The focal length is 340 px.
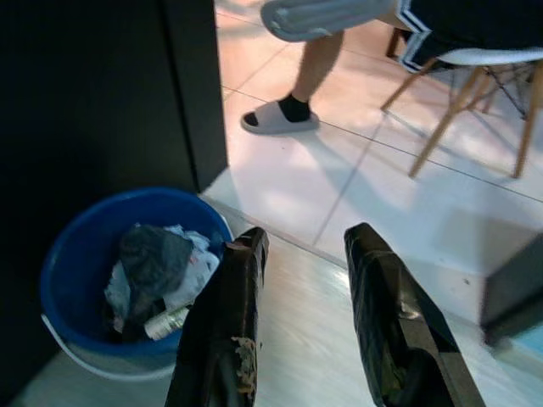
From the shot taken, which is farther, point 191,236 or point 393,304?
point 191,236

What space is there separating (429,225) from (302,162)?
1.327 ft

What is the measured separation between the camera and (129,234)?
24.16 inches

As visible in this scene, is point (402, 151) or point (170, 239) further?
point (402, 151)

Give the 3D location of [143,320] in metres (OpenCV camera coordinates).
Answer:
(-0.216, 0.202, 0.569)

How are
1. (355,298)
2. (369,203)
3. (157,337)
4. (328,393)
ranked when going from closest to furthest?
1. (355,298)
2. (157,337)
3. (328,393)
4. (369,203)

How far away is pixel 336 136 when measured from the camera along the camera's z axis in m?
1.15

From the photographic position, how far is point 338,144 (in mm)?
1122

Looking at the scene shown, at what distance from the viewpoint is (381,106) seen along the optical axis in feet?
4.14

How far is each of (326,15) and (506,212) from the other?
732mm

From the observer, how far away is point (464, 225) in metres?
0.93

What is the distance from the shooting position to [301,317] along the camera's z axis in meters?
0.75

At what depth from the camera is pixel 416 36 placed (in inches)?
31.29

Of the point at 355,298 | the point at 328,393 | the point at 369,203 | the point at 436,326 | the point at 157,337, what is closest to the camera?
the point at 436,326

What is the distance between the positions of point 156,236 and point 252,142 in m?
0.58

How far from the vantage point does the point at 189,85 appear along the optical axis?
2.364 ft

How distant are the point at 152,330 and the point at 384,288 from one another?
0.56 m

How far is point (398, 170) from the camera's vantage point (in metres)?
1.06

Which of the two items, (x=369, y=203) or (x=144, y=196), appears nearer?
(x=144, y=196)

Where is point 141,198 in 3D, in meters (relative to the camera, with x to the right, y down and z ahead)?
(-0.241, 0.000, 0.628)

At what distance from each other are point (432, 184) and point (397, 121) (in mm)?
298

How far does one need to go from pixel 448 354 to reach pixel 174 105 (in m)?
0.72

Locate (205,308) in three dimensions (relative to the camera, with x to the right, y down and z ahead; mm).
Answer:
(-14, 23, 71)
